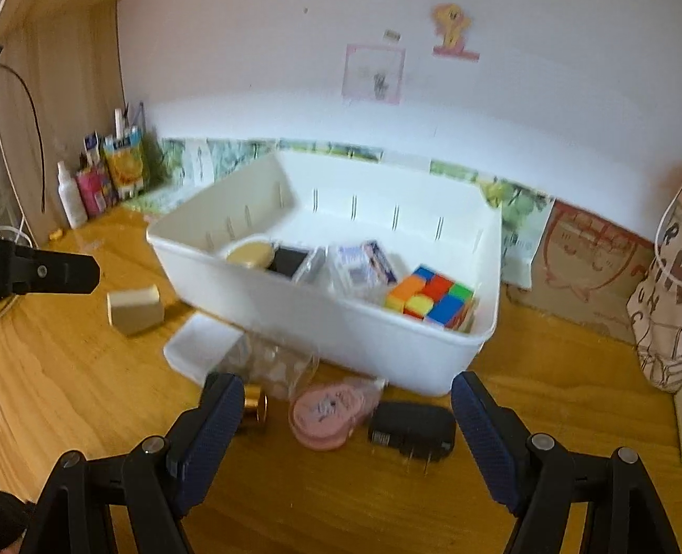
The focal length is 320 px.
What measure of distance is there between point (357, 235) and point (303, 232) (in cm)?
7.2

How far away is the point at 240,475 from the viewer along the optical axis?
0.631ft

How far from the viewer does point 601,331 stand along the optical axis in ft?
0.95

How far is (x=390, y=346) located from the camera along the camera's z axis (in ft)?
0.71

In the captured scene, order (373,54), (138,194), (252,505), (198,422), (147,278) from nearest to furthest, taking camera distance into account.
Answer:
(198,422) → (252,505) → (373,54) → (147,278) → (138,194)

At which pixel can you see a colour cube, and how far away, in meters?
[431, 295], 0.255 meters

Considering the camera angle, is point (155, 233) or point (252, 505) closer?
point (252, 505)

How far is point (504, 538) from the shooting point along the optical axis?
5.81 inches

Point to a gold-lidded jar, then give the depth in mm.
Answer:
(251, 253), 323 mm

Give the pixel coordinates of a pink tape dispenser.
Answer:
[326, 413]

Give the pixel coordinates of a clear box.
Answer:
[274, 363]

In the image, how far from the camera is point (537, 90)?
262mm

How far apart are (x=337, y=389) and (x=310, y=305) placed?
0.222ft

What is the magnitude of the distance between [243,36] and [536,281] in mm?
525

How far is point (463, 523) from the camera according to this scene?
0.531ft

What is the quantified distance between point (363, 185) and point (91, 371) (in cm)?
39.7

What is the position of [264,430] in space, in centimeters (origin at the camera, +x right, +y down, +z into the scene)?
(-5.9, 11.5, 22.2)

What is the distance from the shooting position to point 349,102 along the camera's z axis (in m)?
0.37

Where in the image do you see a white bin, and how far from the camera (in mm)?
[292, 297], 227 mm

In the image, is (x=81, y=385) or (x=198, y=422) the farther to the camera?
(x=81, y=385)

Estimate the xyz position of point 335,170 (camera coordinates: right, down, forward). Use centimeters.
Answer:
(-0.8, -14.5, 42.6)

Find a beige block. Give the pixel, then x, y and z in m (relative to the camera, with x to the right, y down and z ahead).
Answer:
(135, 310), at (-0.204, 0.032, 0.276)

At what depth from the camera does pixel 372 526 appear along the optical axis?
0.545 ft
